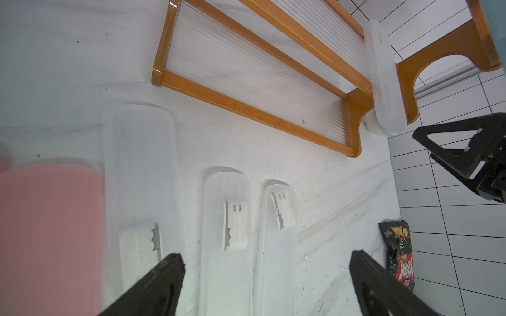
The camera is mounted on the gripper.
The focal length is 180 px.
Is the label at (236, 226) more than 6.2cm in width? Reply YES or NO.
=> NO.
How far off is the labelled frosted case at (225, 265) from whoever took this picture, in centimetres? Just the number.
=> 26.4
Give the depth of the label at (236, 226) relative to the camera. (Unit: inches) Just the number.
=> 11.1
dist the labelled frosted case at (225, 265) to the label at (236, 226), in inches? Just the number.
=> 2.1
